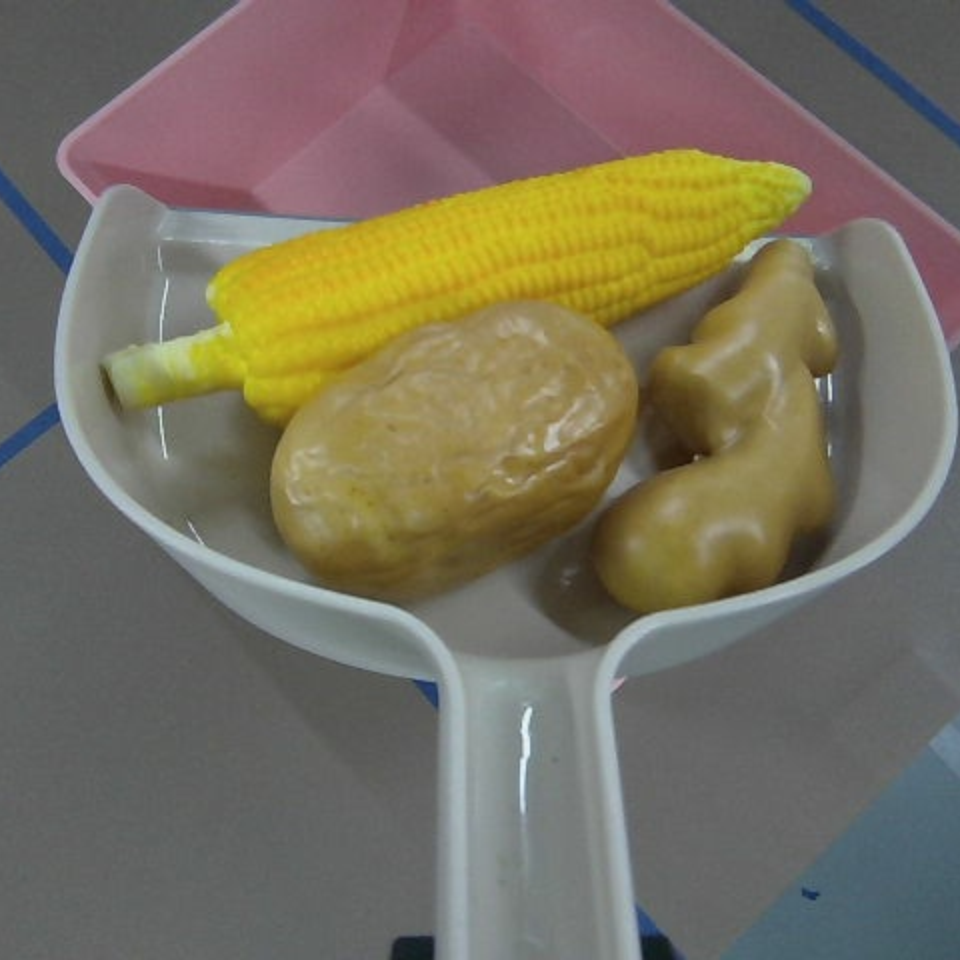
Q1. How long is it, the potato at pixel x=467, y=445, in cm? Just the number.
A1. 8.8

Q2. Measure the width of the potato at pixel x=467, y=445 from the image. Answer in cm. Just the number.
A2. 5.7

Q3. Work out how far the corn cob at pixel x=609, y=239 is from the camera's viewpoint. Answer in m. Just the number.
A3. 0.225

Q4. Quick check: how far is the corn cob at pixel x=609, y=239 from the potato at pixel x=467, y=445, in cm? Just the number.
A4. 6.6

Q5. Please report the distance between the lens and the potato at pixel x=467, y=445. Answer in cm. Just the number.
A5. 20.2

